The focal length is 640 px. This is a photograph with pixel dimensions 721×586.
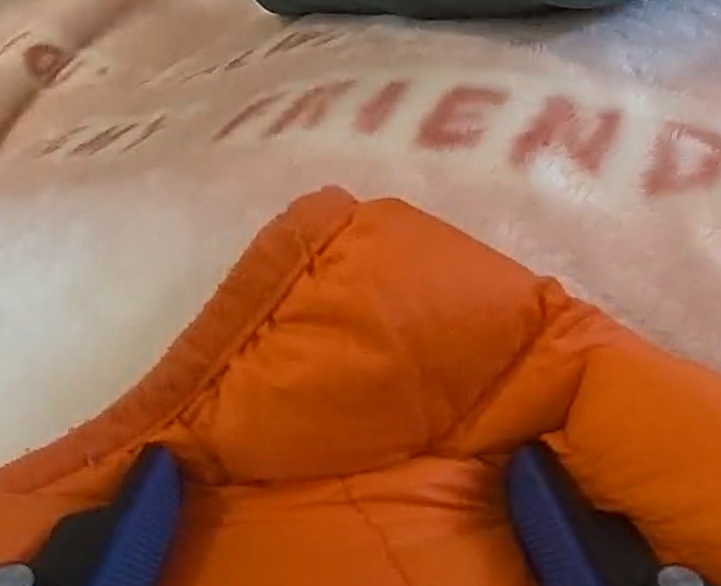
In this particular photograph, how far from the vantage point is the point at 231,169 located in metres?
0.19

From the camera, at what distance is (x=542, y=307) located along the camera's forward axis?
0.359 feet

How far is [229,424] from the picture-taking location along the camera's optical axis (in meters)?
0.11

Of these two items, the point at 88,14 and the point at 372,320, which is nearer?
the point at 372,320

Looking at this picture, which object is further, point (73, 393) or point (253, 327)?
point (73, 393)

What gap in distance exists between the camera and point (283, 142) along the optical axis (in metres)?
0.19

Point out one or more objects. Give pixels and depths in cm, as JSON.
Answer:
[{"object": "blanket", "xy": [704, 301], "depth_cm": 12.6}]

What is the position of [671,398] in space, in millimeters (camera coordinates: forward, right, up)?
(94, 50, -17)

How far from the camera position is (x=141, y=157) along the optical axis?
22.7cm

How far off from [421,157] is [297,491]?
9.5 centimetres

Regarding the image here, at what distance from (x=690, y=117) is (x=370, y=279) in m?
0.11

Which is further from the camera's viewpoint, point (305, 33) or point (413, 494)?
point (305, 33)

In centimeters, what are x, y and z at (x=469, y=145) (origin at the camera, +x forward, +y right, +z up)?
(16.6, 2.9, 3.9)

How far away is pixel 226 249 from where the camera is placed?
169mm

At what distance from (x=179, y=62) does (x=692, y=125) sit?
0.983 ft

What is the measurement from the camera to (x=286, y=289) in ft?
0.35

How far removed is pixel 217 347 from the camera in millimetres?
112

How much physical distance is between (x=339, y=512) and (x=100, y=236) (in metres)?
0.13
